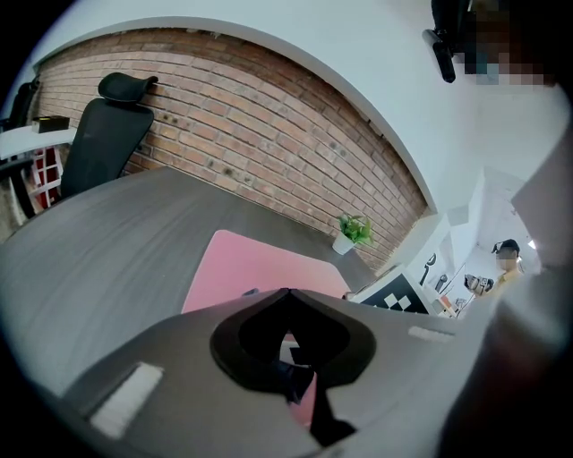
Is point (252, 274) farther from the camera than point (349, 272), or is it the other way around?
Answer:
point (349, 272)
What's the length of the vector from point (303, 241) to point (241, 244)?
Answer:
around 11.7 inches
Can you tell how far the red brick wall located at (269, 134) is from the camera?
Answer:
around 20.8 inches
